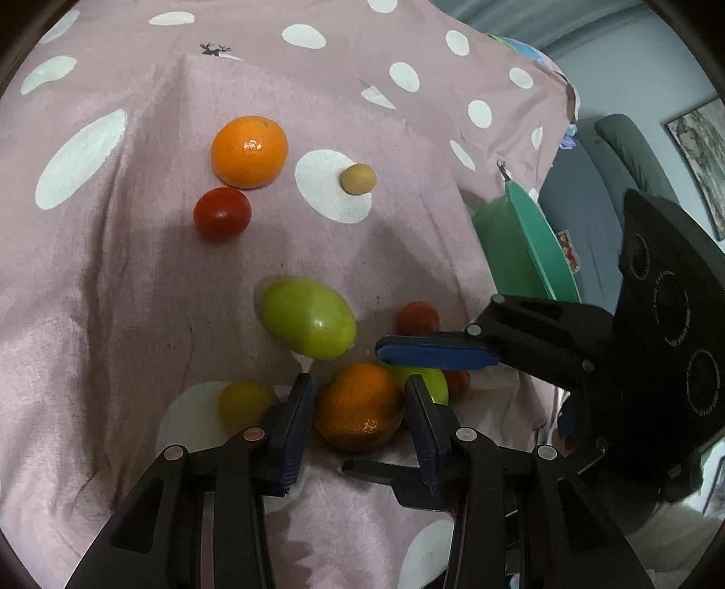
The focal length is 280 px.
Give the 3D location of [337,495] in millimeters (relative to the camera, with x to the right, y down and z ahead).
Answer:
(-9, 76, 96)

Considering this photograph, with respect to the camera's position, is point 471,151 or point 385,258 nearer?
point 385,258

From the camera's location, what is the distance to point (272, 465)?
67 millimetres

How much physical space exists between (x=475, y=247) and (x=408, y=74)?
39.7cm

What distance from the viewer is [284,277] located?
0.498ft

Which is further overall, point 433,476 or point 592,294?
point 592,294

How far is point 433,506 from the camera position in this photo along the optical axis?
8.0cm

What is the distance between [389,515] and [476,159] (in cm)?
56.7

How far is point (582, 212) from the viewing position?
0.62m

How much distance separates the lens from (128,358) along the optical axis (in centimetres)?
8.6

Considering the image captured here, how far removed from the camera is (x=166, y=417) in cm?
8.9

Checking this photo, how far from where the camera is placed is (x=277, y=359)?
135 millimetres

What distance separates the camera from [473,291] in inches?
8.90

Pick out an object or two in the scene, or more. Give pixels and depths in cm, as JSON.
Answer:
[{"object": "red tomato", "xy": [222, 214], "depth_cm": 11.8}, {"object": "small tan fruit", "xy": [357, 179], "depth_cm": 19.3}, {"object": "yellowish fruit", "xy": [244, 403], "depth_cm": 10.2}, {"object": "green bowl", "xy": [525, 244], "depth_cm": 20.0}]

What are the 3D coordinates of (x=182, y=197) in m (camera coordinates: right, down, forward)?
(-0.100, -0.063, 0.125)

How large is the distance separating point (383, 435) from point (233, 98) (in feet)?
0.79

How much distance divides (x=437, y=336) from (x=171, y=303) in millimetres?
128

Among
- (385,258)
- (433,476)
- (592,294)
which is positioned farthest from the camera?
(592,294)
